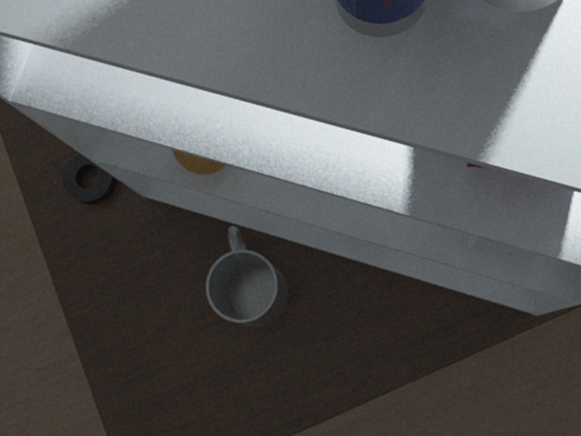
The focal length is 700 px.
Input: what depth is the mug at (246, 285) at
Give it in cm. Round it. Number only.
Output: 86
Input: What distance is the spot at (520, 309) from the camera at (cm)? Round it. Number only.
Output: 81
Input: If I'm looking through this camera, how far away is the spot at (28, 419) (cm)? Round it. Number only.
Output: 153
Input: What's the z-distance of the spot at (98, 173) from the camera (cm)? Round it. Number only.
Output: 92
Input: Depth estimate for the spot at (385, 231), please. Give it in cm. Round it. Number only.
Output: 68
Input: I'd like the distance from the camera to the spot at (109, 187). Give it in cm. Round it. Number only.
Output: 89
